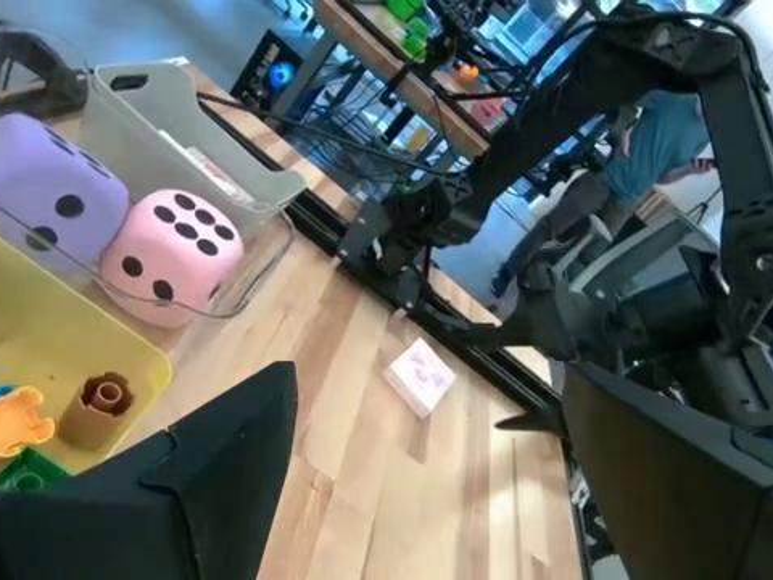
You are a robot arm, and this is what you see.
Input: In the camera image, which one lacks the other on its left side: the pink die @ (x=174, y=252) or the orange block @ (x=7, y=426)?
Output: the orange block
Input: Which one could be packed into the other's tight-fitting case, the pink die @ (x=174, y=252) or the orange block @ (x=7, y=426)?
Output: the orange block
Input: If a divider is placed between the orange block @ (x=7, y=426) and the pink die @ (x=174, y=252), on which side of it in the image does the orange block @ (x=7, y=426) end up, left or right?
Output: left
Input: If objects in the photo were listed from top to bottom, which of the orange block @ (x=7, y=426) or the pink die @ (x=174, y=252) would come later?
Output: the orange block
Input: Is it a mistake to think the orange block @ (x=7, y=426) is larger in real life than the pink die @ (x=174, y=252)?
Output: yes
